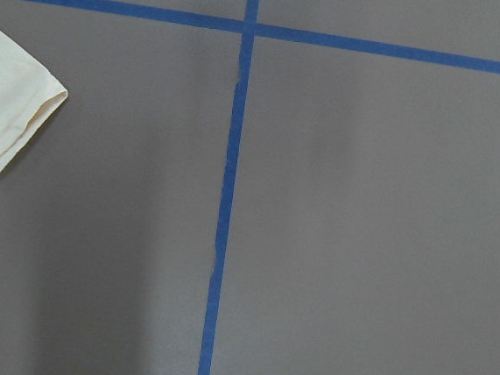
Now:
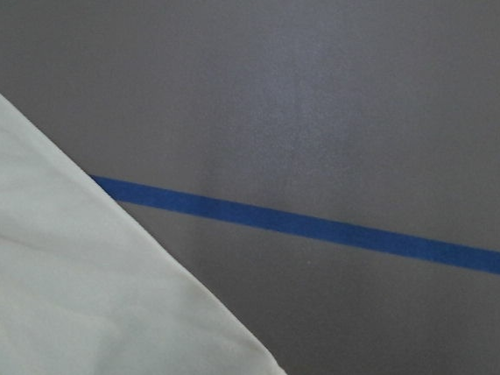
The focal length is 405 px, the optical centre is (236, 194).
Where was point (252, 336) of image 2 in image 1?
[38, 62]
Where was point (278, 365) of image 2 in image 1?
[52, 75]
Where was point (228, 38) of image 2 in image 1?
out of view
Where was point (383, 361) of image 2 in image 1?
[107, 70]
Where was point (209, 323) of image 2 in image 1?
[14, 57]
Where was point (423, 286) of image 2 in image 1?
[131, 31]
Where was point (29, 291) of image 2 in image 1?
out of view
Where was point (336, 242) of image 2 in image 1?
[84, 8]
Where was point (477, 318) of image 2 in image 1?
[159, 46]
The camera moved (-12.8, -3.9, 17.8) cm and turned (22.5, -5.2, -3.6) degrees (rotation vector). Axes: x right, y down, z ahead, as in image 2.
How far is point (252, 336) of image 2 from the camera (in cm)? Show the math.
Same point in image 1: (38, 62)
Lens distortion: small
Without the rotation = (38, 62) rotated by (-22.5, 5.2, 3.6) degrees = (94, 217)
Disparity in x = 94 - 252 = -158 px
Pixels from centre = 94 - 236 = -142 px
Depth = (focal length * move right - pixels from centre * move ahead) / disparity = (405 * (-12.8) - (-142) * 17.8) / (-158) = (-5184 - (-2527.6)) / (-158) = -2656.4 / (-158) = 16.8 cm
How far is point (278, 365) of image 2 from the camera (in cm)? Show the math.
Same point in image 1: (52, 75)
Lens distortion: small
Without the rotation = (52, 75) rotated by (-22.5, 5.2, 3.6) degrees = (103, 229)
Disparity in x = 103 - 278 = -175 px
Pixels from centre = 103 - 236 = -133 px
Depth = (focal length * move right - pixels from centre * move ahead) / disparity = (405 * (-12.8) - (-133) * 17.8) / (-175) = (-5184 - (-2367.4)) / (-175) = -2816.6 / (-175) = 16.1 cm
